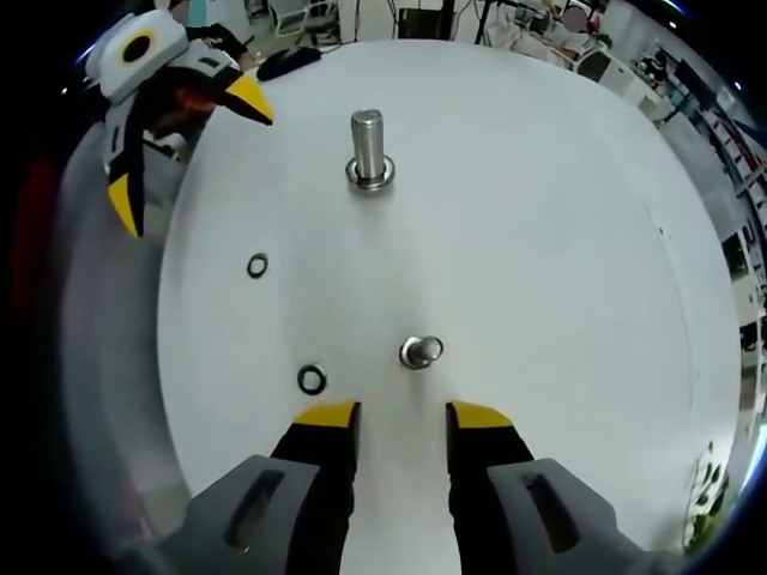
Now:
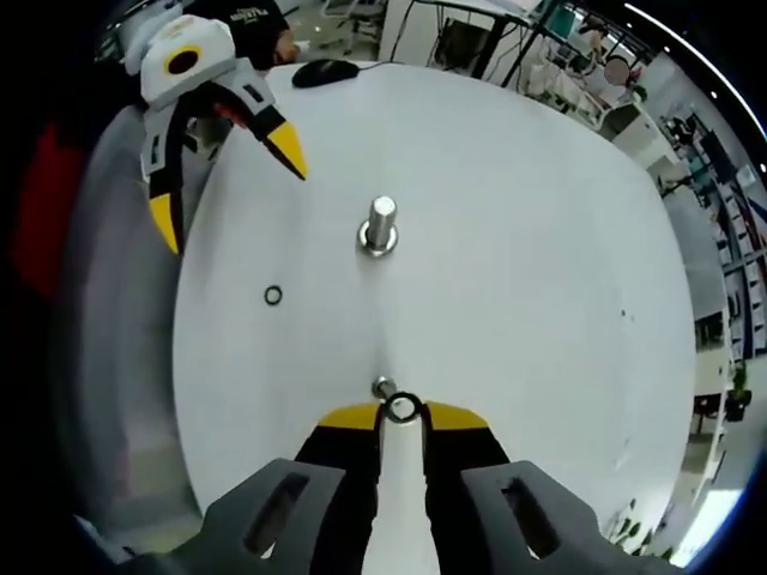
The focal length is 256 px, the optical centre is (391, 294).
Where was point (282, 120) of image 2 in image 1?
[240, 73]
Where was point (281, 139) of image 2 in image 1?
[240, 89]
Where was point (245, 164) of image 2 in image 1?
[218, 151]
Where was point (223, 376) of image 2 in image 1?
[210, 379]
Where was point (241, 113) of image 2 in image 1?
[200, 86]
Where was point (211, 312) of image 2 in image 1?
[192, 304]
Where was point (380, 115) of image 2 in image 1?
[352, 81]
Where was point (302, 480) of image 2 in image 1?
on the gripper
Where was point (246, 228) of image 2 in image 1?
[224, 207]
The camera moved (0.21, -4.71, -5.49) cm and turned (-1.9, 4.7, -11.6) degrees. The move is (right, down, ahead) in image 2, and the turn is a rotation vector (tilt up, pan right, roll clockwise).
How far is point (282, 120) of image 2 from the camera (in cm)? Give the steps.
Match in image 1: (240, 73)
Lens distortion: too large to triangulate
Depth by eye: about 15.1 cm
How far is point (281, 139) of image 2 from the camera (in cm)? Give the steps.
Match in image 1: (240, 89)
Lens distortion: too large to triangulate
Depth by eye: about 15.4 cm
